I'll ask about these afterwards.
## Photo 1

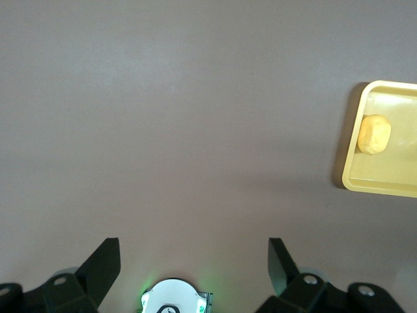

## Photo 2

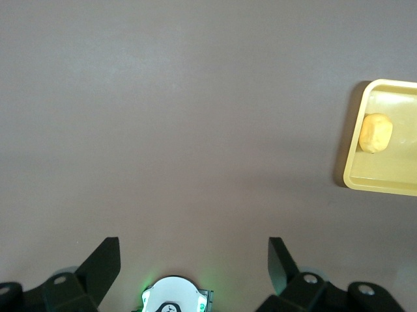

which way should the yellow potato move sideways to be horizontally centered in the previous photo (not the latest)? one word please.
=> left
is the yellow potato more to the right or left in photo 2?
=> right
